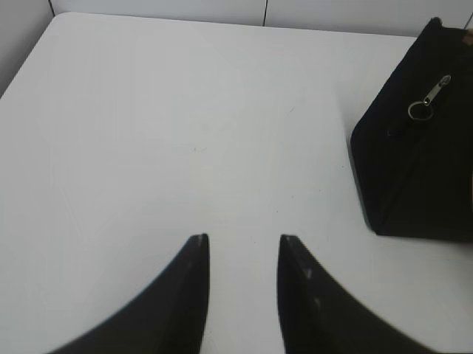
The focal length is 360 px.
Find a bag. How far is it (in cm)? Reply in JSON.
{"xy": [411, 143], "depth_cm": 31.5}
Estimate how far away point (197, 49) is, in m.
0.56
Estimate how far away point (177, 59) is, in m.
0.54
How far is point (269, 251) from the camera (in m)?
0.34
